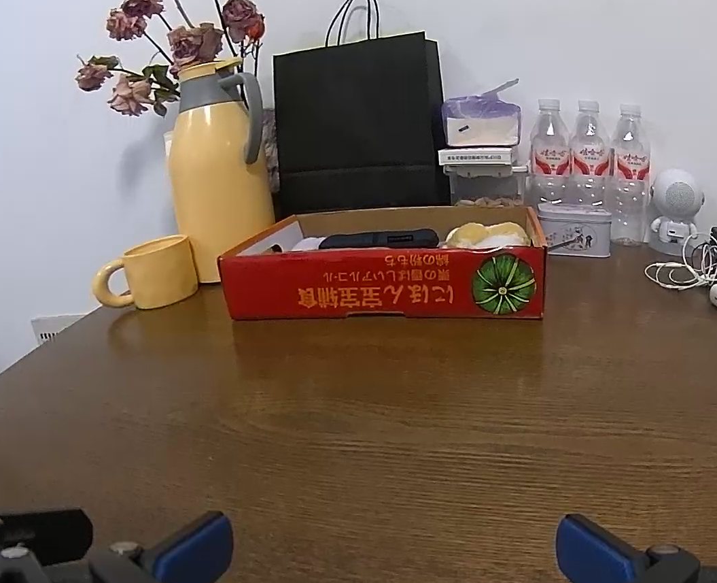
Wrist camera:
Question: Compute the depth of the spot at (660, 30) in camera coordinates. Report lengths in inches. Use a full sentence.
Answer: The camera is separated from the spot at (660, 30) by 24.0 inches.

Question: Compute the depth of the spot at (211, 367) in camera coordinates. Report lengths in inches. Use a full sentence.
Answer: The camera is separated from the spot at (211, 367) by 17.0 inches.

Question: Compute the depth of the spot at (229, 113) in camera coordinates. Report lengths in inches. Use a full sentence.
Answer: The camera is separated from the spot at (229, 113) by 25.1 inches.

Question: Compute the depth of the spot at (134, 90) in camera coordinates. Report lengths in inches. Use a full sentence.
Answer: The camera is separated from the spot at (134, 90) by 27.4 inches.

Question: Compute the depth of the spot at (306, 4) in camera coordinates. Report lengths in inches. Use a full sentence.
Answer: The camera is separated from the spot at (306, 4) by 30.7 inches.

